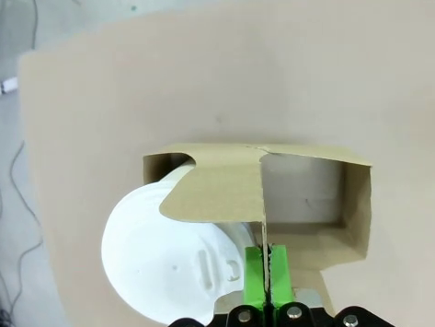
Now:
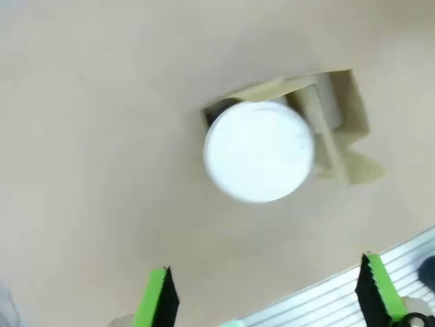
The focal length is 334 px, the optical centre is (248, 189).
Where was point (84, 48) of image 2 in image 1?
[225, 87]
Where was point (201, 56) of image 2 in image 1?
[336, 135]
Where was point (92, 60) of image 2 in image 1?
[231, 102]
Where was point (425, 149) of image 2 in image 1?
out of view
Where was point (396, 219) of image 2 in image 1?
out of view
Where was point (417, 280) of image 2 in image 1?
out of view
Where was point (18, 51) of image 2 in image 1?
[152, 61]
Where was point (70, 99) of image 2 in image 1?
[196, 132]
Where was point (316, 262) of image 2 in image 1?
out of view
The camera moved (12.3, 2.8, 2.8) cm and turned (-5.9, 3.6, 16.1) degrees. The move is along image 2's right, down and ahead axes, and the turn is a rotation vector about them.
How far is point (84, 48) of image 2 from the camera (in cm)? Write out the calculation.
Same point in image 1: (225, 87)
Lens distortion: too large to triangulate
Depth by eye ≈ 38.8 cm
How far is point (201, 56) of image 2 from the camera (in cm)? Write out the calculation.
Same point in image 1: (336, 135)
Lens distortion: too large to triangulate
Depth by eye ≈ 41.1 cm
